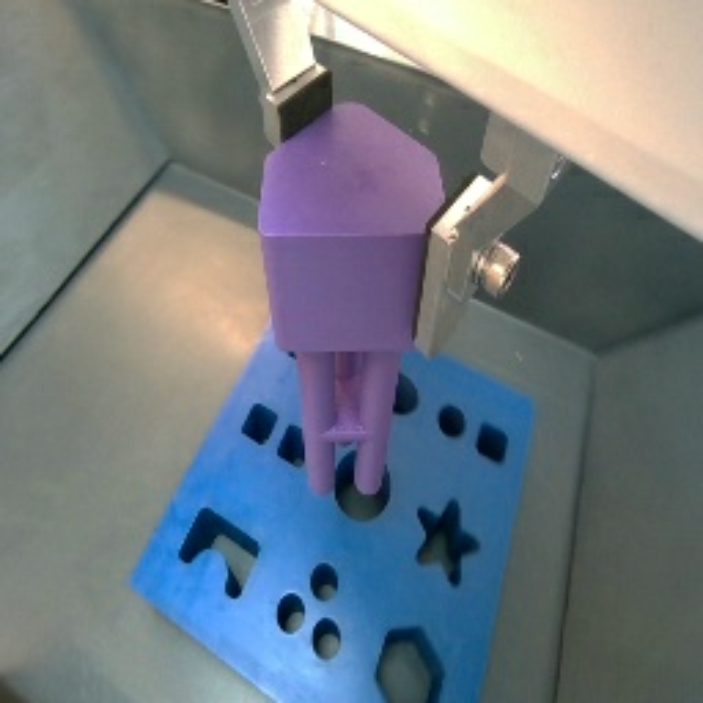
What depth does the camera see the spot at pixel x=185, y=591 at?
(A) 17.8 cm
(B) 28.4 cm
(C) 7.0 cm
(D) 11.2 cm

(B)

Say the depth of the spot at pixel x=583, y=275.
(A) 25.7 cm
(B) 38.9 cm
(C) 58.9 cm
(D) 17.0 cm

(B)

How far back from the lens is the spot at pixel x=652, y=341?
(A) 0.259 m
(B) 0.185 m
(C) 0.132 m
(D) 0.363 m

(D)

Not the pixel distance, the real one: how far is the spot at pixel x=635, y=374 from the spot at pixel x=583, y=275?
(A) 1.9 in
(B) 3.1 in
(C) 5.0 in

(B)

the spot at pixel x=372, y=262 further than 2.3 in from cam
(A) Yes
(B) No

(A)

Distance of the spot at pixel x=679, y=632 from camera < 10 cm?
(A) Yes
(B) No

(B)

